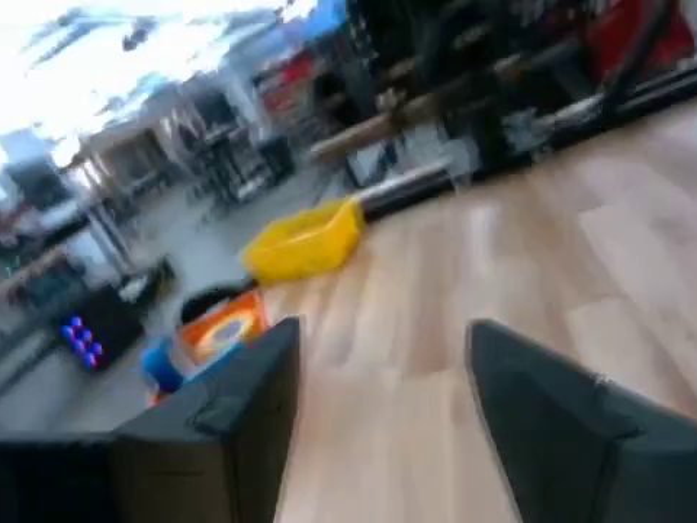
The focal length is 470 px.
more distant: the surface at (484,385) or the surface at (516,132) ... The surface at (516,132)
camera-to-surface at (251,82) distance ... 3.653 m
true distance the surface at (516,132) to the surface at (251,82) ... 3.440 m
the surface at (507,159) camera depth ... 0.594 m
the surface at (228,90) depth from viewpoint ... 3.657 m
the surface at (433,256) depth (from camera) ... 0.477 m
